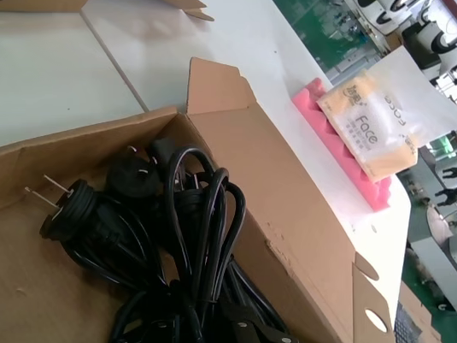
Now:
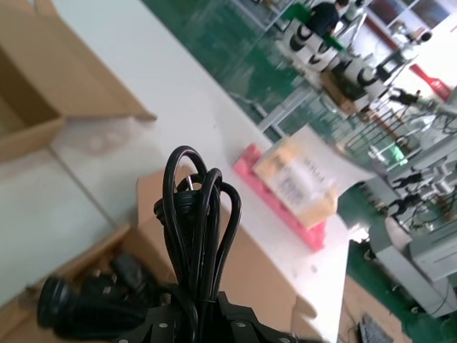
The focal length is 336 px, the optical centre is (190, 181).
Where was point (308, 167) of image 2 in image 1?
[389, 106]
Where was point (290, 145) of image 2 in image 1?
[370, 77]
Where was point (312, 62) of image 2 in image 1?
[380, 20]
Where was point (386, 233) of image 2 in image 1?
[426, 223]
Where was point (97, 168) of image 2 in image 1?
[139, 54]
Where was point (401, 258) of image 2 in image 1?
[439, 252]
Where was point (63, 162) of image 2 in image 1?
[97, 34]
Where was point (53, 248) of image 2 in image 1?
[73, 125]
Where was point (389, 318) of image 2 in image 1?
[419, 309]
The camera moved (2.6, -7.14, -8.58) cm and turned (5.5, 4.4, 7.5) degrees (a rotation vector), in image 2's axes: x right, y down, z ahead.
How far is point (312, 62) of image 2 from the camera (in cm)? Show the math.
Same point in image 1: (380, 20)
Lens distortion: small
Corrected for the turn = (380, 20) rotated by (-5.5, -4.4, -7.5) degrees = (322, 43)
Disparity in y = 43 - 62 = -19 px
Pixels from centre = 43 - 181 = -138 px
Depth = (focal length × move down - pixels from centre × move ahead) / disparity = (336 × (-7.14) - (-138) × (-8.58)) / (-19) = (-2399.04 - 1184.04) / (-19) = -3583.08 / (-19) = 188.6 cm
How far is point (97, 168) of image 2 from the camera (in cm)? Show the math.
Same point in image 1: (139, 54)
Lens distortion: small
Corrected for the turn = (139, 54) rotated by (-5.5, -4.4, -7.5) degrees = (100, 97)
Disparity in y = 97 - 168 = -71 px
Pixels from centre = 97 - 181 = -84 px
Depth = (focal length × move down - pixels from centre × move ahead) / disparity = (336 × (-7.14) - (-84) × (-8.58)) / (-71) = (-2399.04 - 720.72) / (-71) = -3119.76 / (-71) = 43.9 cm
